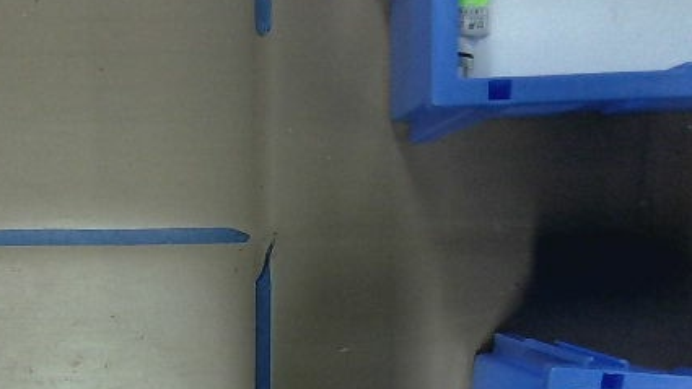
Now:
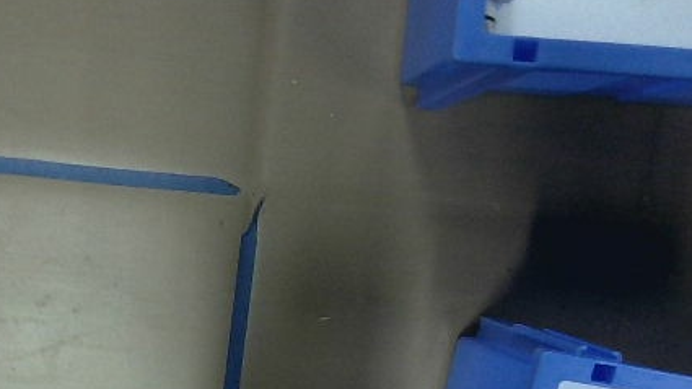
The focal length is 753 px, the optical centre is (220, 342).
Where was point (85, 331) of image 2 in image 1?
[118, 385]
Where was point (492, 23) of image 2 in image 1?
[471, 60]
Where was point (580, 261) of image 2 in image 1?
[586, 269]
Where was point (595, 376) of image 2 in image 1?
[604, 386]
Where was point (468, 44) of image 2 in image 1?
[444, 91]
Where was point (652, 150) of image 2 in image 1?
[643, 156]
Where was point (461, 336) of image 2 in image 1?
[478, 353]
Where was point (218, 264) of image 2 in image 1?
[238, 309]
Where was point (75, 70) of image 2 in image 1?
[86, 144]
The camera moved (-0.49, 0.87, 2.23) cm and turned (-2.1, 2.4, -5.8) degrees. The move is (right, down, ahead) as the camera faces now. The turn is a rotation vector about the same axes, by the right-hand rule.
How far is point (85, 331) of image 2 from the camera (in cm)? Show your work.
Match in image 1: (118, 385)
Lens distortion: small
Corrected for the turn = (118, 385) rotated by (2.1, -2.4, 5.8) degrees = (83, 345)
Disparity in y = 345 - 331 = 14 px
Pixels from centre = 345 - 342 = 3 px
Depth = (focal length × move down - pixels from centre × move ahead) / disparity = (753 × 0.87 - 3 × 2.23) / 14 = (655.11 - 6.69) / 14 = 648.42 / 14 = 46.3 cm
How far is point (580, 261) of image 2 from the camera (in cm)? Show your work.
Match in image 1: (586, 269)
Lens distortion: small
Corrected for the turn = (586, 269) rotated by (2.1, -2.4, 5.8) degrees = (556, 278)
Disparity in x = 556 - 580 = -24 px
Pixels from centre = 556 - 220 = 336 px
Depth = (focal length × move right - pixels from centre × move ahead) / disparity = (753 × (-0.49) - 336 × 2.23) / (-24) = (-368.97 - 749.28) / (-24) = -1118.25 / (-24) = 46.6 cm
